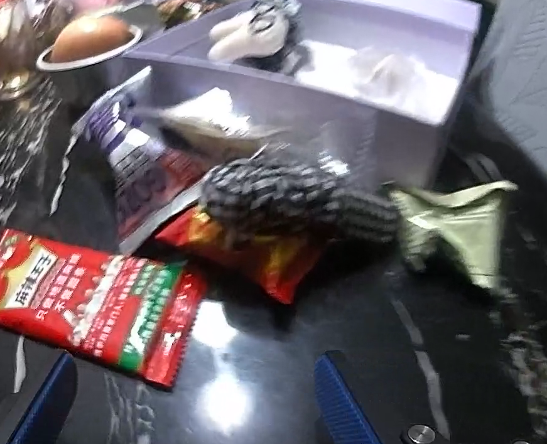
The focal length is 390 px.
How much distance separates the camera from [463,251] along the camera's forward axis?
6.62 inches

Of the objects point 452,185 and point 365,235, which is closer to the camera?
point 365,235

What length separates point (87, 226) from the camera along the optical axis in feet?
0.675

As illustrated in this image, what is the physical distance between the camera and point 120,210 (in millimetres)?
185

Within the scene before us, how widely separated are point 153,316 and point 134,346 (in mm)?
16

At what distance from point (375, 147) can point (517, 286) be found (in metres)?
0.107

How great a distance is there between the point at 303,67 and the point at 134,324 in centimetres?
28.1

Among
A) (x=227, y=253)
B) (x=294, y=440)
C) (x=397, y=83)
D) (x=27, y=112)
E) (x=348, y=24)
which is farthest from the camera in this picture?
(x=348, y=24)

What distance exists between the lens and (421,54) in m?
0.340

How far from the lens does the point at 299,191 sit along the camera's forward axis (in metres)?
0.153

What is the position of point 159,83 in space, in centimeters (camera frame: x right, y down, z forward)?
(-7.5, -9.8, 24.9)

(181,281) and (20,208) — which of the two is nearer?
(181,281)

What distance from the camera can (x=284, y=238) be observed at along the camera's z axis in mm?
160

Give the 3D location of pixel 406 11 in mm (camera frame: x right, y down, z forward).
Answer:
(138, -202, 322)

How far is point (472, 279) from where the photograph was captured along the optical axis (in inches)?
6.56

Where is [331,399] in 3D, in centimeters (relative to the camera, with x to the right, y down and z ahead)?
(1.9, 5.1, 10.5)

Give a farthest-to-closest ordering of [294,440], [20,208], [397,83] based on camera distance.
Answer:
[397,83] > [20,208] > [294,440]

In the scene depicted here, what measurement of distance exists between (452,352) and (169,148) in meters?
0.165

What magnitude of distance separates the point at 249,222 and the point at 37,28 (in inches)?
16.58

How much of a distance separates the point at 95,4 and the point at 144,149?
0.395 metres

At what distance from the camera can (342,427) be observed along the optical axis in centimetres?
9.5

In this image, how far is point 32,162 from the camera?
10.11 inches

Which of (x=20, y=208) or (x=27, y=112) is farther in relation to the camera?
(x=27, y=112)
